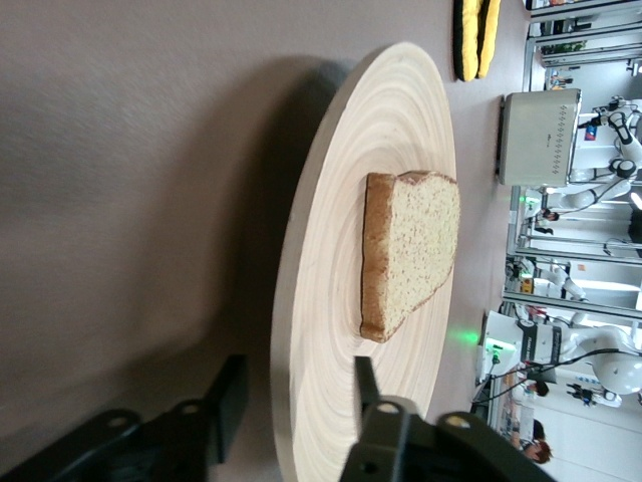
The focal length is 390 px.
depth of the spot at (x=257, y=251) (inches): 7.5
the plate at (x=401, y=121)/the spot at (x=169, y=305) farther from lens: plate at (x=401, y=121)
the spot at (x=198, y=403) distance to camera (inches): 4.7
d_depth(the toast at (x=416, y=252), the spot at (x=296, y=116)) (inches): 3.6
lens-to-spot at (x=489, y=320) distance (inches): 46.0
